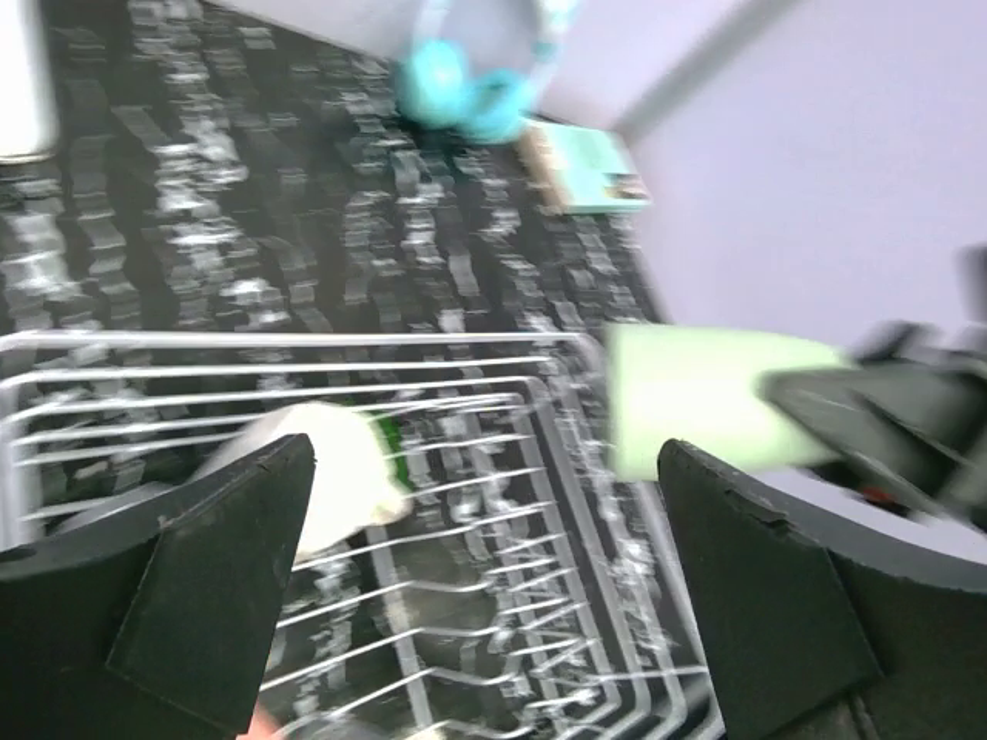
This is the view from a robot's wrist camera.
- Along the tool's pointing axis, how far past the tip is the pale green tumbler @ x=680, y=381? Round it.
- 8 cm more.
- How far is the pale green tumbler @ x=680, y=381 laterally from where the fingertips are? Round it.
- It's 8 cm right.
